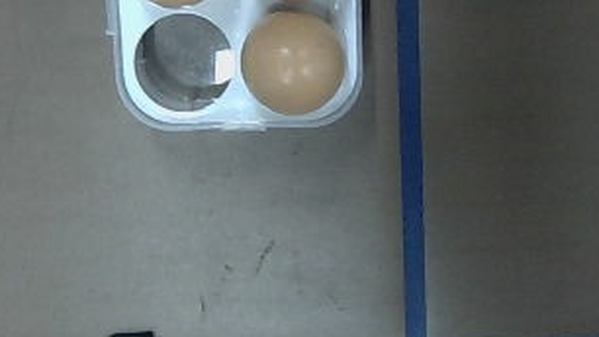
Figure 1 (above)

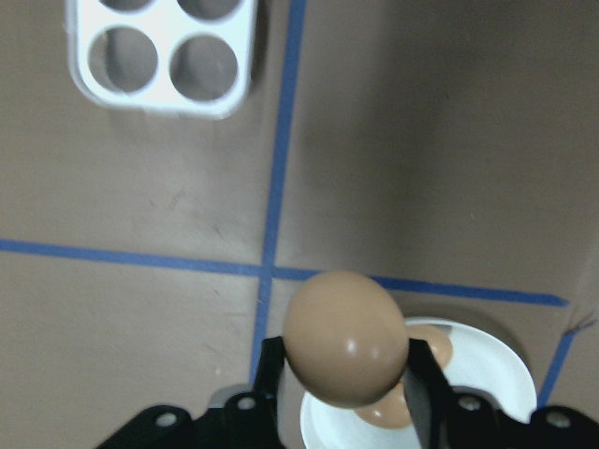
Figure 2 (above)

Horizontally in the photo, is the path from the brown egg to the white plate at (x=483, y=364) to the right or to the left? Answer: right
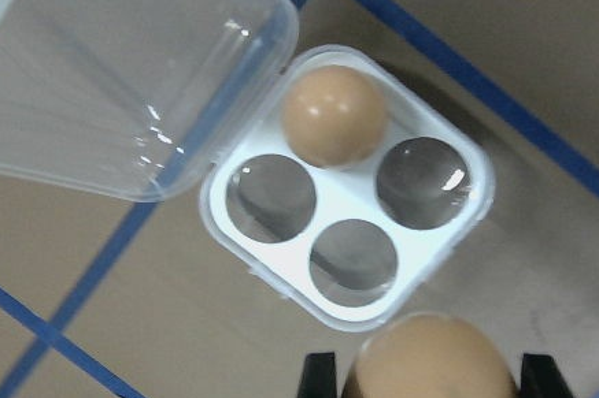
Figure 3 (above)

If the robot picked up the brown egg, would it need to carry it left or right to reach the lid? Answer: left
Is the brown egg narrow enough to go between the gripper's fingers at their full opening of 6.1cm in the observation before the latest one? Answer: Yes.
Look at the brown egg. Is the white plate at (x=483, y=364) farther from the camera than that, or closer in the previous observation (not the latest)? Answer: farther
